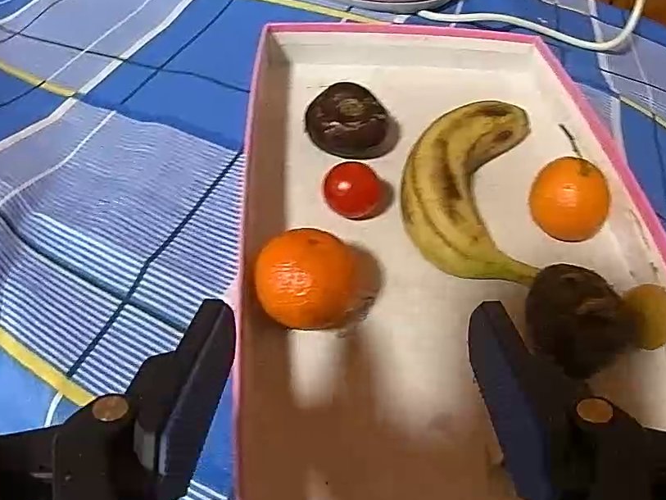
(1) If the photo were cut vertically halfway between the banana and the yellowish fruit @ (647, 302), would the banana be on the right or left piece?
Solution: left
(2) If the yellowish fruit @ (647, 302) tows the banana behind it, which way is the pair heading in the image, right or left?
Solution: right
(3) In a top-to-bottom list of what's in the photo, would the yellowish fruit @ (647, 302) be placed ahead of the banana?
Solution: no
